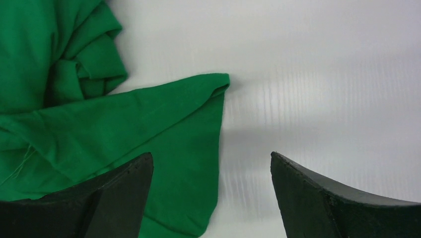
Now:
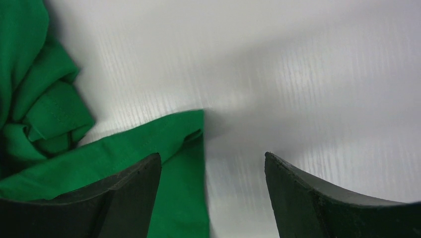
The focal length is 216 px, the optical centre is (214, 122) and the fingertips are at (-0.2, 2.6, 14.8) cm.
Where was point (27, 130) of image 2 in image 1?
[77, 66]
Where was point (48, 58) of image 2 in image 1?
[101, 12]
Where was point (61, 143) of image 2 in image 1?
[98, 87]
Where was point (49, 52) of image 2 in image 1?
[102, 8]
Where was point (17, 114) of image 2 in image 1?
[70, 53]
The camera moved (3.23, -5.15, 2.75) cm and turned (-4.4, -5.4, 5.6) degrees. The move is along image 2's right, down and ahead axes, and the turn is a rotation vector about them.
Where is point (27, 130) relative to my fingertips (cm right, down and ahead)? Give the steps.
Same point in image 1: (77, 66)
Lens distortion: small
Without the rotation = (77, 66) rotated by (4.4, 5.4, -5.6) degrees = (96, 64)
Disparity in x = 96 − 27 = 69 px
Pixels from centre = 96 − 214 = -118 px
Depth = (focal length × move right − pixels from centre × move ahead) ÷ disparity = (216 × 3.23 − (-118) × 2.75) ÷ 69 = (697.68 − (-324.5)) ÷ 69 = 1022.18 ÷ 69 = 14.8 cm
Right of the camera ≈ -13.0 cm
Down from the camera ≈ 0.6 cm
From the fingertips = (right, down, depth) − fingertips = (-13.0, 0.6, 14.8) − (-0.2, 2.6, 14.8) = (-12.8, -2.0, 0.0) cm
Would closing now pinch that exact spot? no
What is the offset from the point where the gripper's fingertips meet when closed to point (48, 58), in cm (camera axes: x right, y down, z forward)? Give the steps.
Same point in image 1: (101, 12)
Lens distortion: small
Without the rotation = (101, 12) rotated by (4.4, 5.4, -5.6) degrees = (111, 7)
Disparity in x = 111 − 48 = 63 px
Pixels from centre = 111 − 214 = -103 px
Depth = (focal length × move right − pixels from centre × move ahead) ÷ disparity = (216 × 3.23 − (-103) × 2.75) ÷ 63 = (697.68 − (-283.25)) ÷ 63 = 980.93 ÷ 63 = 15.6 cm
Right of the camera ≈ -12.2 cm
Down from the camera ≈ -4.7 cm
From the fingertips = (right, down, depth) − fingertips = (-12.2, -4.7, 15.6) − (-0.2, 2.6, 14.8) = (-12.0, -7.3, 0.8) cm
Would closing now pinch that exact spot? no
